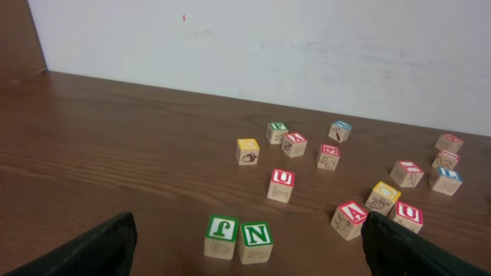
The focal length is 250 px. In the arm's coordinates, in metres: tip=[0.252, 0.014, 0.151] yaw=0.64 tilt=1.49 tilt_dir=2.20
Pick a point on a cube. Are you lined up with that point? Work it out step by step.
Cube: pixel (220, 238)
Spot straight below the gripper: below the picture
Error right in the picture: about -0.007 m
Error up in the picture: about 0.094 m
Picture right, in the arm's axes = (cos(yaw), sin(yaw)) = (cos(0.64), sin(0.64)) = (0.802, 0.597)
Picture up, in the arm's axes = (-sin(yaw), cos(yaw)) = (-0.597, 0.802)
Move = error right * picture right + error up * picture up = -0.007 * (0.802, 0.597) + 0.094 * (-0.597, 0.802) = (-0.062, 0.071) m
Goal = tip + move = (0.252, 0.014) + (-0.062, 0.071) = (0.190, 0.085) m
Length of the move = sqrt((-0.062)^2 + 0.071^2) = 0.094 m
Lined up (within 0.02 m)? 0.094 >= 0.02, so no
